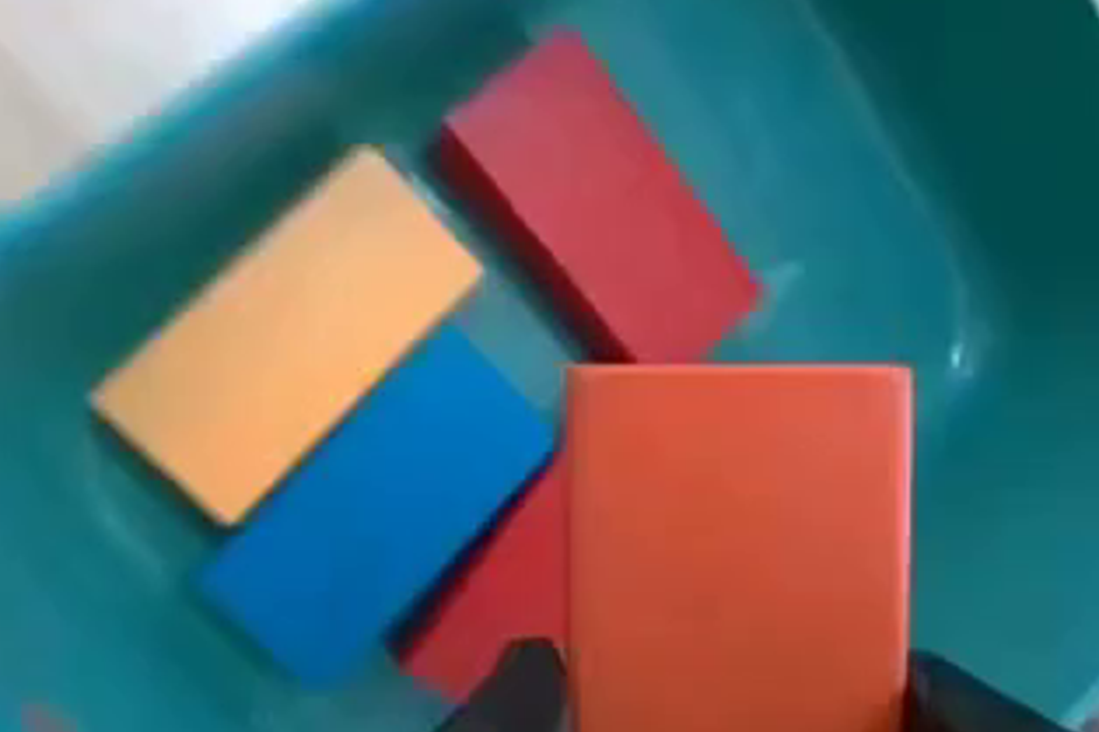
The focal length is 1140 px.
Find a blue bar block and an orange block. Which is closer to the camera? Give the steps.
Blue bar block: at (348, 541), depth ~ 18.7 cm
Orange block: at (736, 460), depth ~ 9.0 cm
Comparison: 9.0 < 18.7
Closer to the camera: orange block
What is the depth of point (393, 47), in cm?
19.3
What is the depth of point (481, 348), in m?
0.206
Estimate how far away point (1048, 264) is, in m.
0.237
